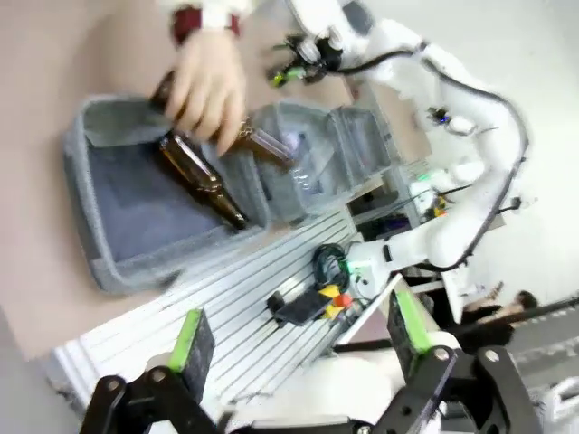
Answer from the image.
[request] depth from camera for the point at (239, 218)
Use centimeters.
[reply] around 52.2 centimeters
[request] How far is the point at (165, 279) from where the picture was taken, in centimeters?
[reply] around 38.5 centimeters
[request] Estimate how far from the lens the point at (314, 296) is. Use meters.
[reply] around 0.784 meters
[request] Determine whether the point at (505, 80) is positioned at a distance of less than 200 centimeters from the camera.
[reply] no
